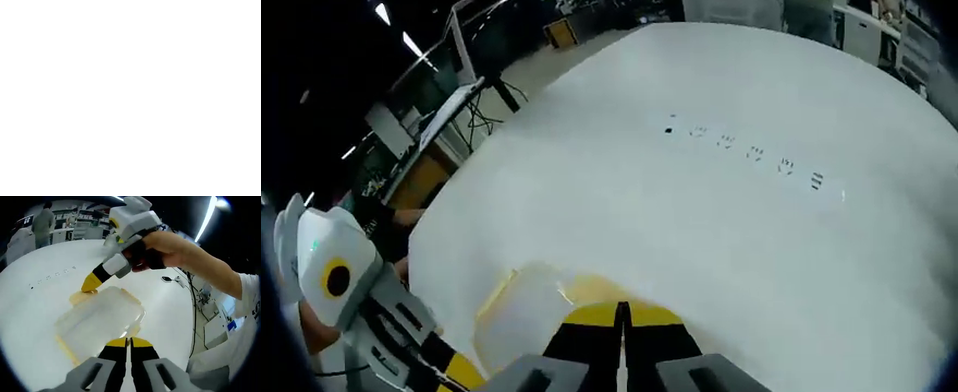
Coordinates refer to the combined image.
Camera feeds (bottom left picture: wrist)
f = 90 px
How far off is the point at [181, 242] from whoever took this picture? (Unit: millimeters) Number only. 89
The point at [145, 330] closer than 100 millimetres to the lens? Yes or no? No
Seen from the camera, which is farther off, the point at [70, 241] or the point at [141, 329]? point at [70, 241]
Order the point at [178, 261] and the point at [100, 260] by distance to the camera: which is closest? point at [178, 261]
